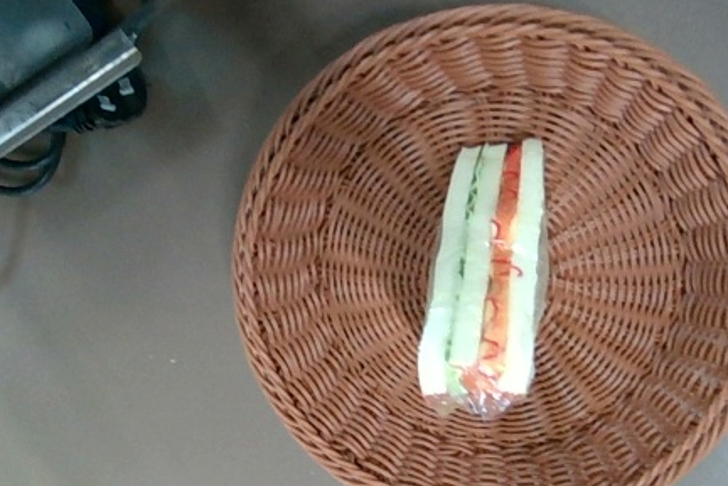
(1) More than 0.02 m wide: is that true of the sandwich?
Solution: yep
(2) Between the basket at (659, 179) and the sandwich at (486, 279), what's the distance?
Solution: 0.130 m
(3) How far off is the sandwich from whoever took this picture?
Solution: 0.312 m
(4) Guess how far the basket is from the lens.
Solution: 0.364 m
